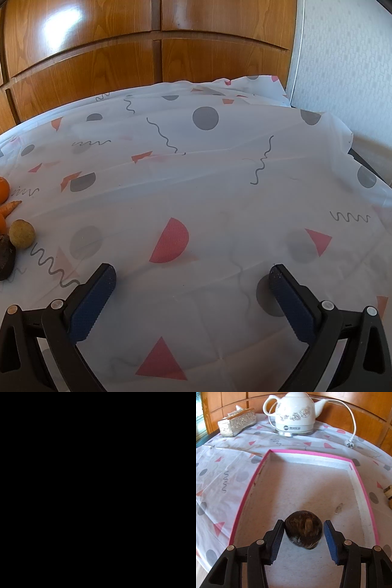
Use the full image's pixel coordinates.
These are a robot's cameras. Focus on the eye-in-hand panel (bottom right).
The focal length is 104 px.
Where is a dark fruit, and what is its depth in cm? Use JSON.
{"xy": [304, 529], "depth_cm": 10.5}
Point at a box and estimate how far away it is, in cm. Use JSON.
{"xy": [356, 485], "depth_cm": 17.9}
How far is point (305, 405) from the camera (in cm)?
23.3
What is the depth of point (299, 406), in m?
0.229
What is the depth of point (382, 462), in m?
0.296
